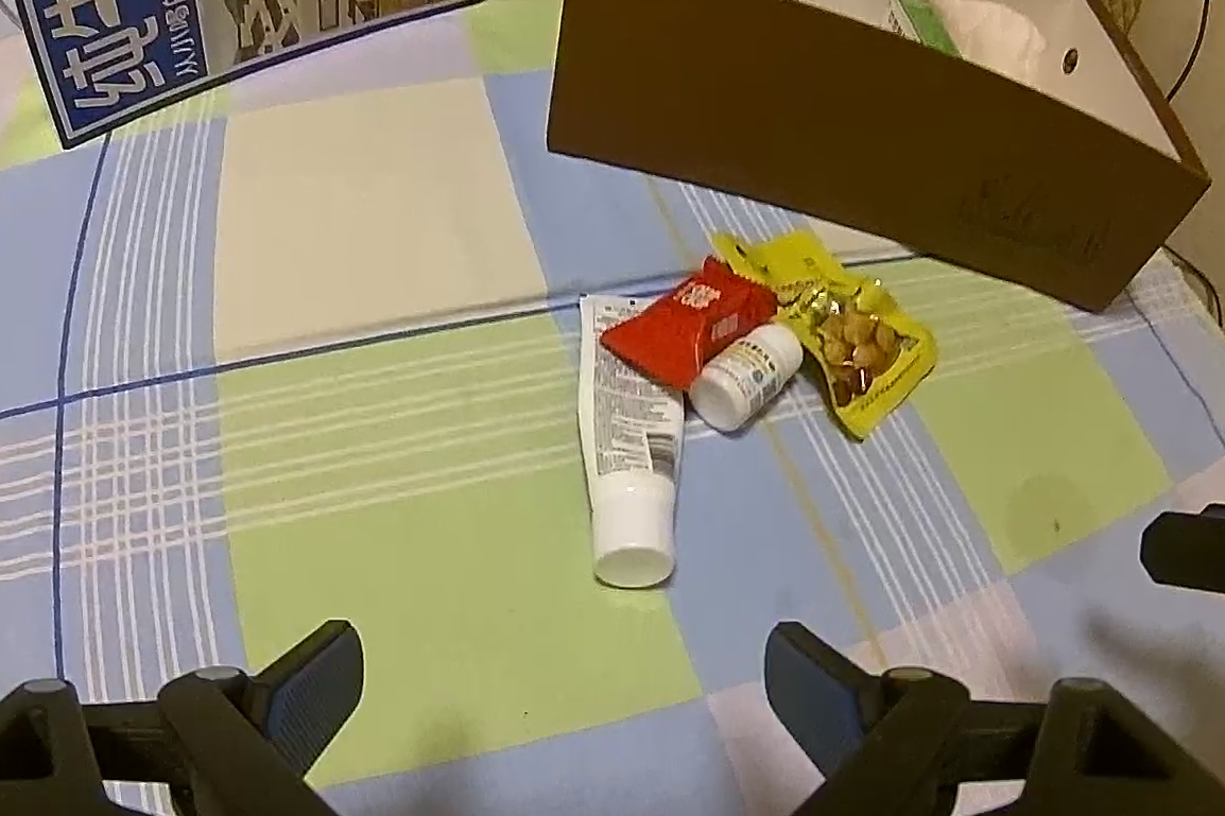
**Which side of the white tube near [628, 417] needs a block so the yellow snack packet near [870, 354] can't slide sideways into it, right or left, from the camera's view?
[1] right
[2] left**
1

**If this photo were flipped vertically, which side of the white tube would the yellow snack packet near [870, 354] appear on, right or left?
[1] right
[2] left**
1

